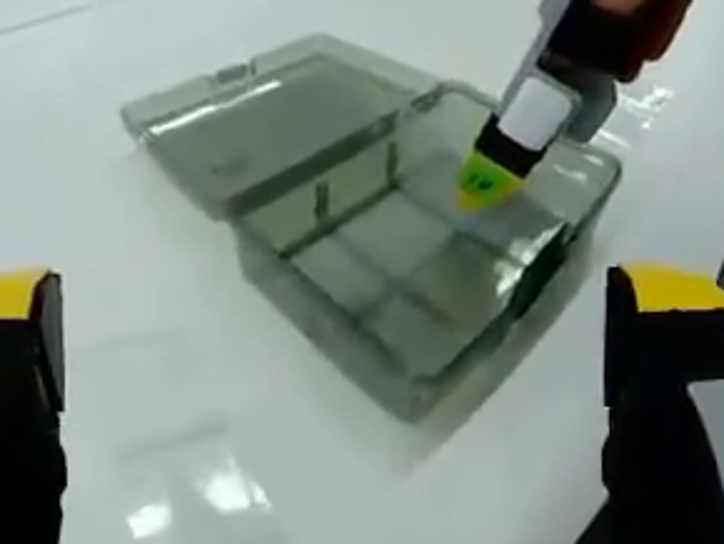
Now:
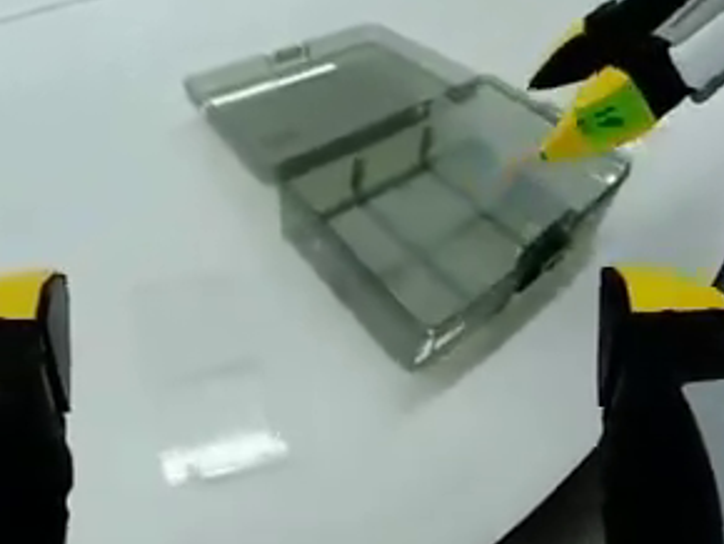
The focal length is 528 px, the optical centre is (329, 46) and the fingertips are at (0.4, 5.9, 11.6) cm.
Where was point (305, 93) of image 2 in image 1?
[253, 115]
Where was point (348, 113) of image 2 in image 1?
[303, 135]
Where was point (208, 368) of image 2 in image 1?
[173, 429]
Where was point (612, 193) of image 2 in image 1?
[605, 199]
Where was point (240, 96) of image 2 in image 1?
[182, 122]
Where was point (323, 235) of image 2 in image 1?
[287, 274]
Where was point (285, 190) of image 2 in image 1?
[240, 227]
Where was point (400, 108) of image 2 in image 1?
[361, 124]
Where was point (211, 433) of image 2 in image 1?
[186, 496]
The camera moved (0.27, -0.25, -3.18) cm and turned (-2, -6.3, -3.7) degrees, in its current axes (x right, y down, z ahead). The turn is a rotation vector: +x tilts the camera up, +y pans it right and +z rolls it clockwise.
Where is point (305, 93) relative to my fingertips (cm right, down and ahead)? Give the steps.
Match in image 1: (253, 115)
Lens distortion: small
Without the rotation = (253, 115) rotated by (2, 6.3, 3.7) degrees = (308, 93)
Parallax in x = 308 - 305 = 3 px, too small to triangulate
Estimated depth ≈ 34.3 cm
Right of the camera = (x - centre x) × depth / focal length = (305 - 329) × 34.3 / 528 = -1.6 cm
Down from the camera = (y - centre y) × depth / focal length = (93 - 46) × 34.3 / 528 = 3.1 cm
Offset = (right, down, depth) - fingertips = (-1.6, 3.1, 34.3) - (0.4, 5.9, 11.6) = (-2.0, -2.8, 22.7) cm
Between the fingers? no
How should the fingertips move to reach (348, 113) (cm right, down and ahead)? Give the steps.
Match in image 1: (303, 135)
Lens distortion: small
Without the rotation = (303, 135) rotated by (2, 6.3, 3.7) degrees = (356, 116)
Parallax in x = 356 - 348 = 8 px, too small to triangulate
Estimated depth ≈ 32.2 cm
Right of the camera = (x - centre x) × depth / focal length = (348 - 329) × 32.2 / 528 = 1.2 cm
Down from the camera = (y - centre y) × depth / focal length = (113 - 46) × 32.2 / 528 = 4.1 cm
Offset = (right, down, depth) - fingertips = (1.2, 4.1, 32.2) - (0.4, 5.9, 11.6) = (0.8, -1.8, 20.6) cm
Between the fingers? no
